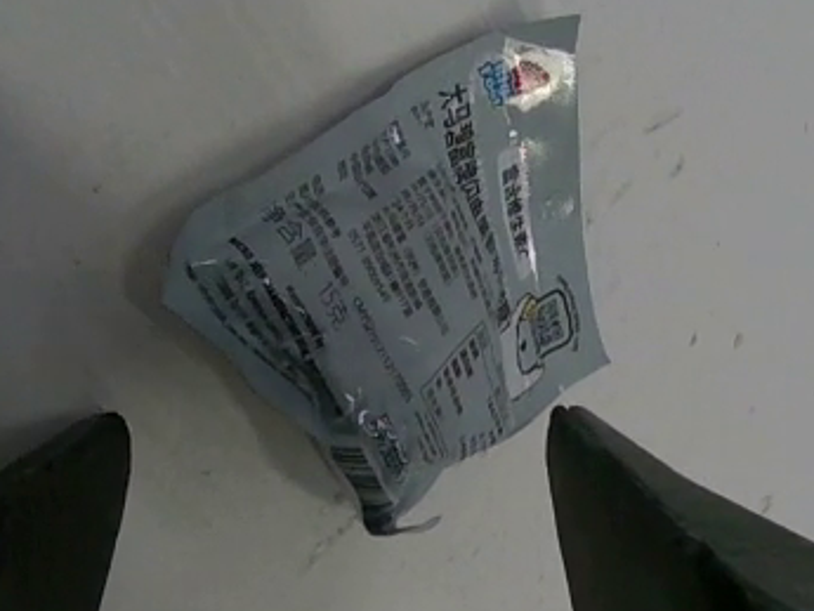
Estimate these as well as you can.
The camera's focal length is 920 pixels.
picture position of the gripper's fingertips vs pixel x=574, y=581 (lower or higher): higher
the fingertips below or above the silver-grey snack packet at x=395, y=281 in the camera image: below
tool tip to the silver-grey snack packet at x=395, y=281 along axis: 1.3 in
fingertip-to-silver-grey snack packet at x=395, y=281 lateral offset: 0.4 in right
